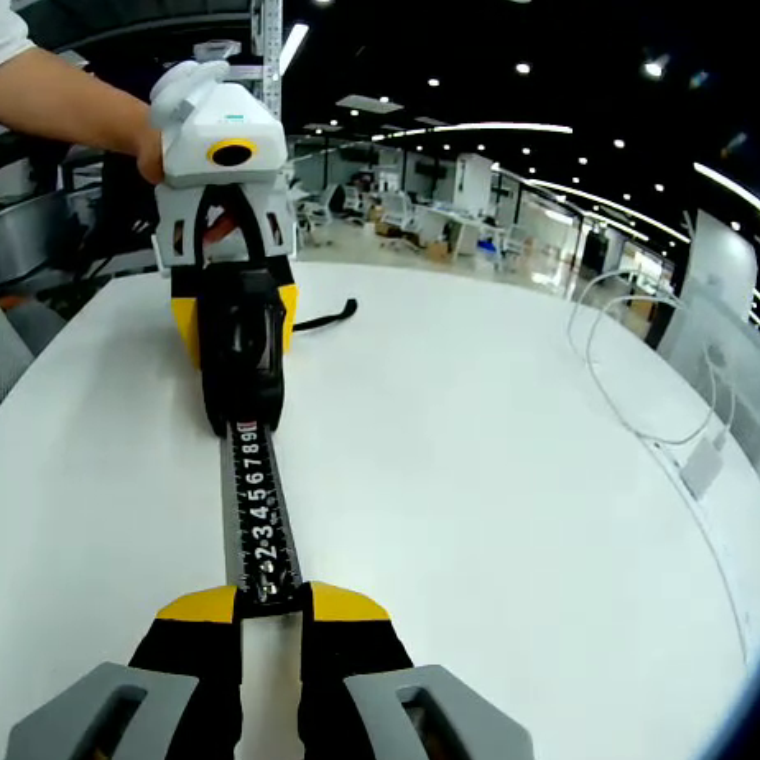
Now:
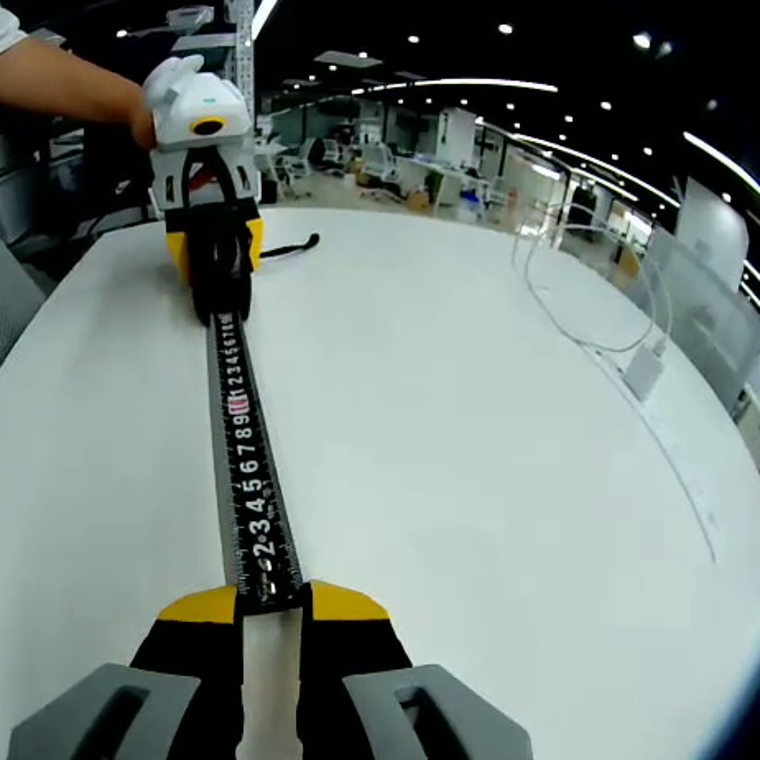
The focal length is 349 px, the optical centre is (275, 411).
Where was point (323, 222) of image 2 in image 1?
[358, 283]
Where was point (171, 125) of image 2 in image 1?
[184, 150]
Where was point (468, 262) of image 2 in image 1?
[518, 334]
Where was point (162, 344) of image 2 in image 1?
[160, 457]
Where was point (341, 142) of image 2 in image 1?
[361, 189]
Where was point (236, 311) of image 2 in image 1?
[262, 424]
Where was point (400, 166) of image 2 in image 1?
[419, 215]
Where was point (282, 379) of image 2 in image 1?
[323, 531]
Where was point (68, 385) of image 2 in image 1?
[38, 503]
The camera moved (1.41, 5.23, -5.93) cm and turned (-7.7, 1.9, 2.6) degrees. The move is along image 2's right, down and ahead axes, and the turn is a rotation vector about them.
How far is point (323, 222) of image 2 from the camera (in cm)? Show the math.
Match in image 1: (358, 283)
Lens distortion: too large to triangulate
Estimated depth ≈ 46.7 cm
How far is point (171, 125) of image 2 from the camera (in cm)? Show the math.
Match in image 1: (184, 150)
Lens distortion: too large to triangulate
Estimated depth ≈ 19.0 cm
